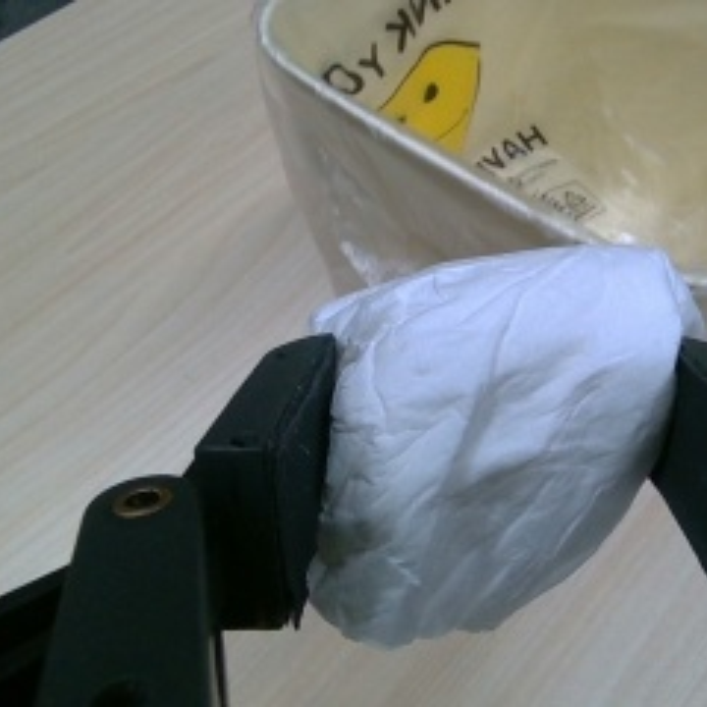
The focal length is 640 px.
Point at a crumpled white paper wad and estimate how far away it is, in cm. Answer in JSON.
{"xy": [499, 443], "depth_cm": 8.8}
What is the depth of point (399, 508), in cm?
8.6
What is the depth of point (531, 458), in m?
0.089
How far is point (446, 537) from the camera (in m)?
0.089
